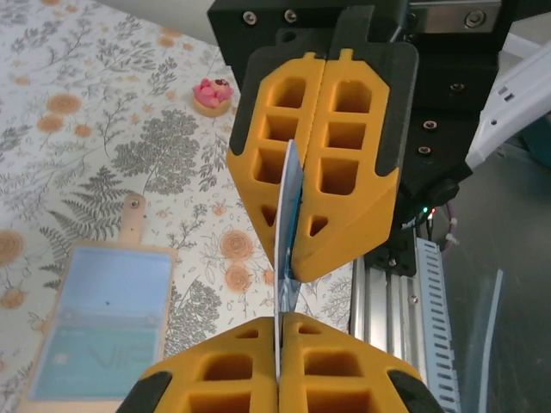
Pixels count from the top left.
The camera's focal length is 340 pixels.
[request] distance camera the surface at (x=39, y=352)
[reply] 28.9 centimetres
[request] What's the additional depth of the surface at (x=191, y=68) compared with the surface at (x=336, y=114)?
[reply] 47.2 centimetres
[request] Find the distance between the surface at (x=517, y=36) and the camera.
[reply] 58.4 centimetres
[request] From the camera's viewpoint, is the surface at (x=545, y=226) closer in than the surface at (x=337, y=346)?
[reply] no
[request] how far the surface at (x=39, y=352) from the surface at (x=545, y=226)
[reply] 73.5 centimetres
[request] Let me know the depth of the surface at (x=271, y=131).
[reply] 10.7 centimetres
